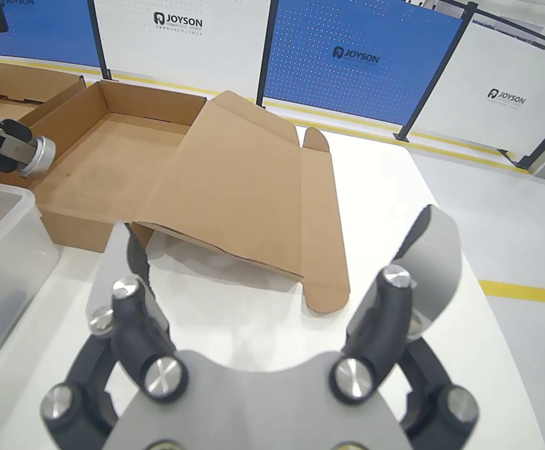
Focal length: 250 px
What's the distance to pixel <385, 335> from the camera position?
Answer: 0.07m.
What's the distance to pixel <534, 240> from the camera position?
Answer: 1.74m.
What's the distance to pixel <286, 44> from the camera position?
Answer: 1.96m.
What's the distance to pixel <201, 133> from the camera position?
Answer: 0.38m.
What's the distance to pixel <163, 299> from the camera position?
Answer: 0.27m.
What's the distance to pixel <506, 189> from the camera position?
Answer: 2.15m.
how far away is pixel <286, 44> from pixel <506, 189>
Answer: 2.29m.
